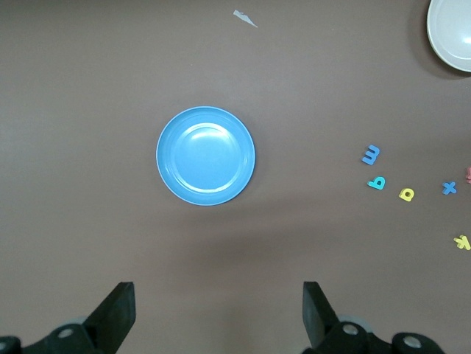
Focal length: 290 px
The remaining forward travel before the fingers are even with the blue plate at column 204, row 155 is 16.9 inches.
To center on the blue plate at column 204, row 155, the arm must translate left.
